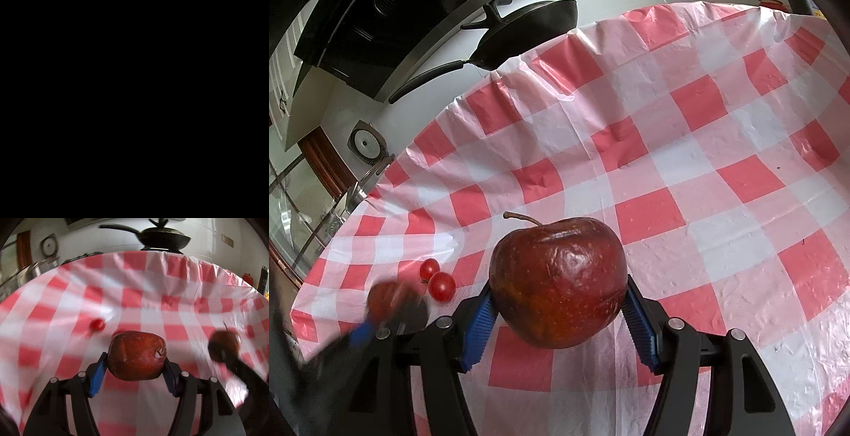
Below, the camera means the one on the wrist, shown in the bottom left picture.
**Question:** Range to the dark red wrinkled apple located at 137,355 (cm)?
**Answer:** 8.7 cm, roughly.

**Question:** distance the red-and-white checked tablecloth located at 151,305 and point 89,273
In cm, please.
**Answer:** Looks like 20.6 cm.

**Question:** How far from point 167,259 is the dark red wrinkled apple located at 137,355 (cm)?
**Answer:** It comes to 23.9 cm.

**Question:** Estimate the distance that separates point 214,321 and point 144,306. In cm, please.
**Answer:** About 23.7 cm, straight-line.

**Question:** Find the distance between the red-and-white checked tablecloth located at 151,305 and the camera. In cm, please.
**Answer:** I'd estimate 29.7 cm.

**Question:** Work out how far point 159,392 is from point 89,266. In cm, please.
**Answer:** My estimate is 33.5 cm.

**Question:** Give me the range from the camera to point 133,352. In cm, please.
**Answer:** Close to 8.8 cm.

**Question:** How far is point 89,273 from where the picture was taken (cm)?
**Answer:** Close to 24.4 cm.

